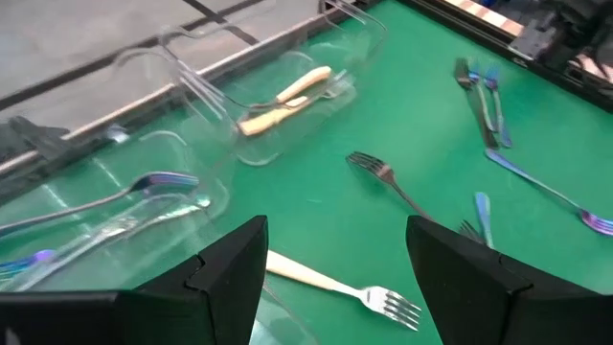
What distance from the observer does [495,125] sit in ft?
1.627

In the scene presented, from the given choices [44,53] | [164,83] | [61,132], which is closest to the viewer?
[61,132]

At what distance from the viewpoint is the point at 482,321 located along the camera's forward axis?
0.220 ft

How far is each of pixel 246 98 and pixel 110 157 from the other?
18.9cm

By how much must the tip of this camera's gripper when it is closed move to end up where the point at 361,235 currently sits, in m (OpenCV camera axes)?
(0.048, 0.047, 0.236)

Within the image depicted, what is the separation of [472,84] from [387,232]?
0.361 m

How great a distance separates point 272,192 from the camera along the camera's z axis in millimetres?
361

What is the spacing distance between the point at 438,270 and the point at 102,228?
31.6 cm

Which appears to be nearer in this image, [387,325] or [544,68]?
[387,325]

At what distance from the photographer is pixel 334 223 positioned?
349 mm

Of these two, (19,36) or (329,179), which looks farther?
(19,36)

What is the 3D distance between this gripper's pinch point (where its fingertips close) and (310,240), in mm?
229

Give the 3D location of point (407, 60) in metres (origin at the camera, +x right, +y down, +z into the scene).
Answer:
(0.179, -0.210, 0.565)

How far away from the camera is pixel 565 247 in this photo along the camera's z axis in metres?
0.379

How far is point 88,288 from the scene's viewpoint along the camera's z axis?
26.6cm

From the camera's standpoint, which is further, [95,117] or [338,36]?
[338,36]

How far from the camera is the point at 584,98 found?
58.0 cm

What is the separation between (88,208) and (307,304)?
0.239m

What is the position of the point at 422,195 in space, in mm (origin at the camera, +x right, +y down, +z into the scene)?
(144, 25, 393)

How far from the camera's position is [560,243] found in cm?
38.1

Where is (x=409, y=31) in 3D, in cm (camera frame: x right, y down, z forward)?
(20.3, -29.4, 62.8)

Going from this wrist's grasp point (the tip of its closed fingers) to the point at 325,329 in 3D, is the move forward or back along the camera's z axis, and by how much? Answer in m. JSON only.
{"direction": "forward", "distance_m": 0.172}

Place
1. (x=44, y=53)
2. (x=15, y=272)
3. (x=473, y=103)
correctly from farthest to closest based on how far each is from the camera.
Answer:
(x=44, y=53) → (x=473, y=103) → (x=15, y=272)

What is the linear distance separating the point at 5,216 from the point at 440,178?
0.480 metres

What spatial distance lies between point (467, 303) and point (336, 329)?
9.40 inches

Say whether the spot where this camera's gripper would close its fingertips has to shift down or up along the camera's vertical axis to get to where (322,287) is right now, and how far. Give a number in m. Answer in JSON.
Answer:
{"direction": "down", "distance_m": 0.086}

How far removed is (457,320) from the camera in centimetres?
7.7
